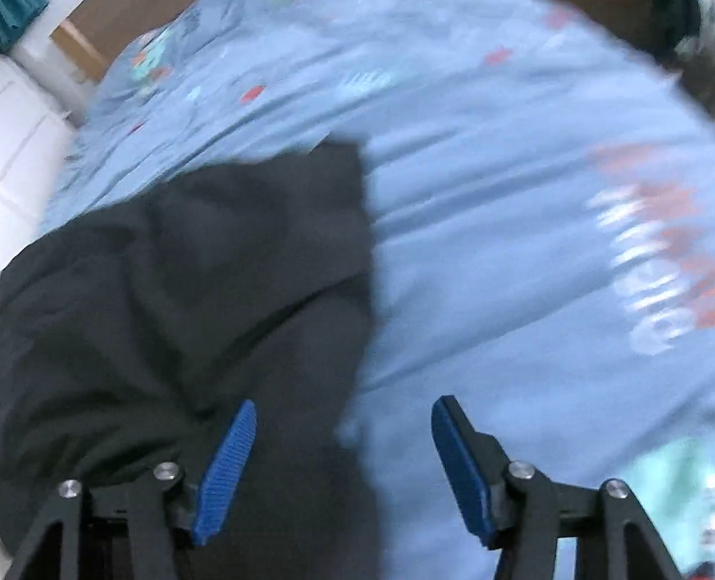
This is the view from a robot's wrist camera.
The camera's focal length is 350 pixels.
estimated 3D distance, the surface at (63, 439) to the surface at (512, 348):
11 inches.
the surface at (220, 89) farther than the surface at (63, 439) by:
17 inches.
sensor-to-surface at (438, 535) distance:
6 inches.
